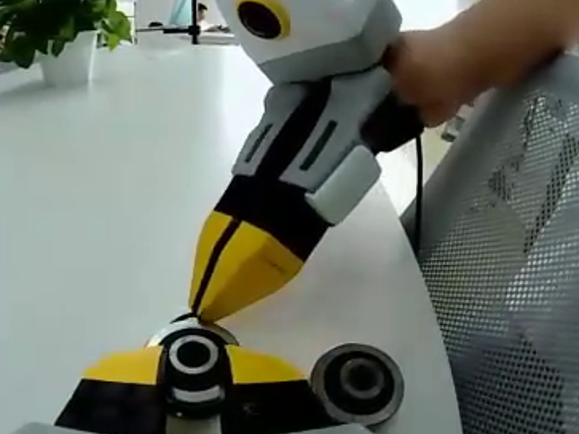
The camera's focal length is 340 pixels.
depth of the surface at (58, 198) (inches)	9
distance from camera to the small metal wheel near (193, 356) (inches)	5
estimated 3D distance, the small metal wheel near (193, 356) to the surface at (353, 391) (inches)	3
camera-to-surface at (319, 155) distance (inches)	5
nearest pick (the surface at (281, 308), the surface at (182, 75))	surface at (281, 308)
